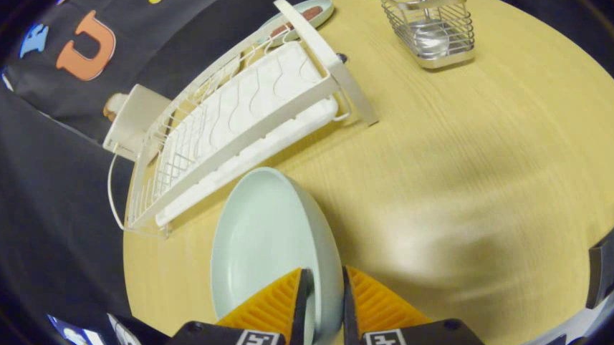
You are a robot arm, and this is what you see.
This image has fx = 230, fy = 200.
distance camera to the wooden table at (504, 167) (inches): 5
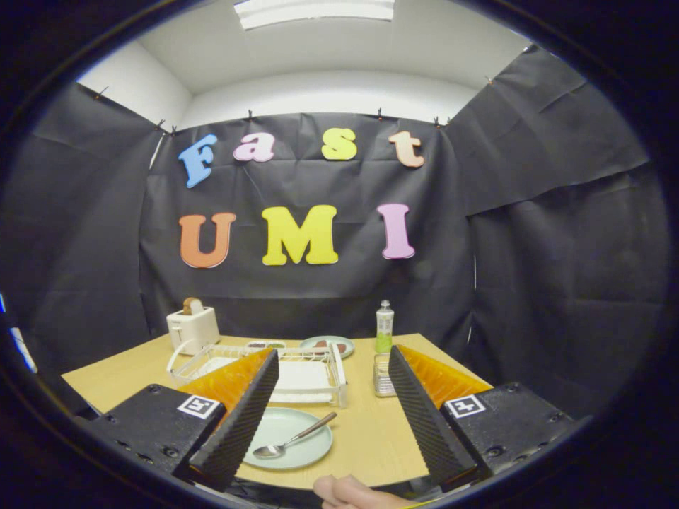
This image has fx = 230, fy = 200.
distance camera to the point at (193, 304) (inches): 26
